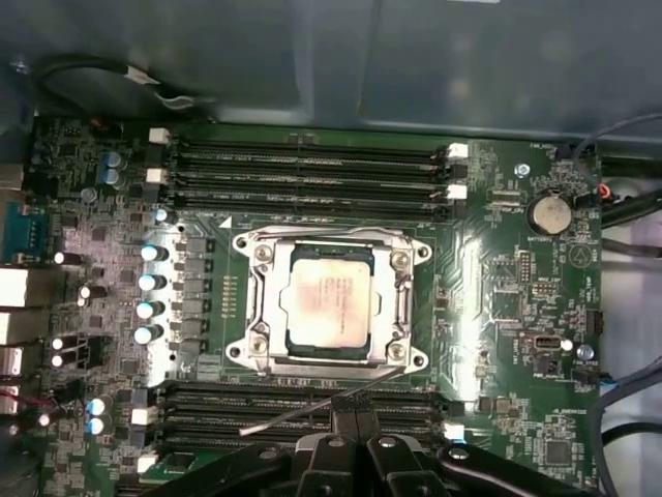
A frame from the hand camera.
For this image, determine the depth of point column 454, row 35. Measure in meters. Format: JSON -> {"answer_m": 0.134}
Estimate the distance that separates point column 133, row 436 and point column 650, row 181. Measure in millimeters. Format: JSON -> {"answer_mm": 308}
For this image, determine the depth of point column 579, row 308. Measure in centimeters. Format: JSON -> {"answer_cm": 21.5}
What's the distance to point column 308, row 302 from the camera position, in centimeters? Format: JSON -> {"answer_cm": 20.4}
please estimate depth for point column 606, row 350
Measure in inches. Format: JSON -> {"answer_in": 9.0}
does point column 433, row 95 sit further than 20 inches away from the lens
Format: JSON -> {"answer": false}
